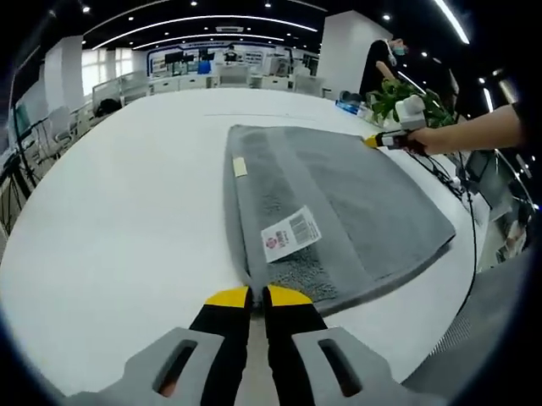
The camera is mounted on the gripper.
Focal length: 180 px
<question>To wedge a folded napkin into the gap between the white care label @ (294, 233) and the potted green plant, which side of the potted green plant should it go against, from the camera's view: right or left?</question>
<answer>left</answer>
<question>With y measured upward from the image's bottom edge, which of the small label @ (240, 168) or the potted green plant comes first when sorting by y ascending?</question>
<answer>the small label</answer>
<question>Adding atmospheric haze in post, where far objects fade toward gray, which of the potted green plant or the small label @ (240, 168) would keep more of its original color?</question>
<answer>the small label</answer>
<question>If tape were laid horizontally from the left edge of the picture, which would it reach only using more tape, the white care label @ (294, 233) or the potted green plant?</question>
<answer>the potted green plant</answer>
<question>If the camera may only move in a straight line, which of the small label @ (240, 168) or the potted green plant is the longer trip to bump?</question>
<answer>the potted green plant</answer>
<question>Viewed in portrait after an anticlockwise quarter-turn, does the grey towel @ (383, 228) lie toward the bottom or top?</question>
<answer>top</answer>
